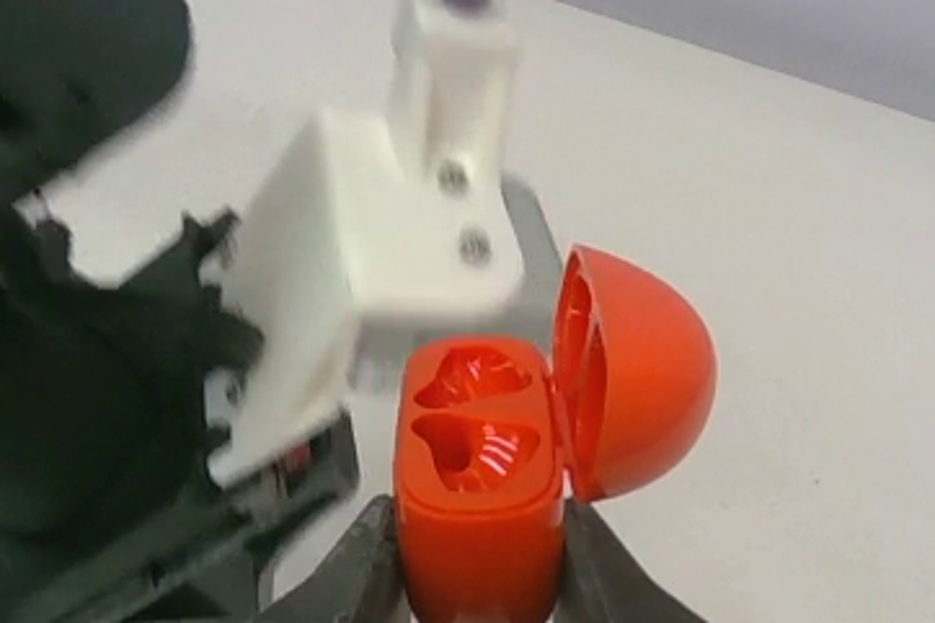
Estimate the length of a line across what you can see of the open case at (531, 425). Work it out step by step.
True size ≈ 4.8 cm
Opposite edges: (405, 577), (654, 277)
Size in pixels = √((654 - 405)² + (577 - 277)²) = 390 px
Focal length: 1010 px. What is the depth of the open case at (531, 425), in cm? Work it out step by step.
Depth = focal length × true size / size in pixels = 1010 × 4.8 / 390 = 12.4 cm
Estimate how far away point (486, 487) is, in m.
0.118
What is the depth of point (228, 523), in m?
0.207
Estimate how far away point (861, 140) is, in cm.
58.0
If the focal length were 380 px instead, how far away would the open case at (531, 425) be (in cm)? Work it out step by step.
Depth = focal length × true size / size in pixels = 380 × 4.8 / 390 = 4.7 cm
